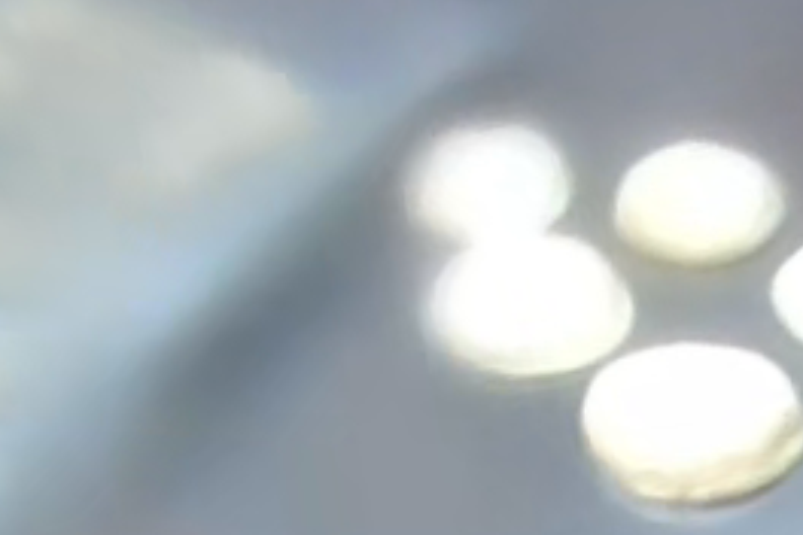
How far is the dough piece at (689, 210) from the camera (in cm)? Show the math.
Opposite edges: (613, 203), (786, 203)
Actual size ≈ 8.5 cm
Apparent size = 786 − 613 = 173 px
Focal length ≈ 1720 px
Depth = focal length × actual size ÷ apparent size = 1720 × 8.5 ÷ 173 = 84.5 cm
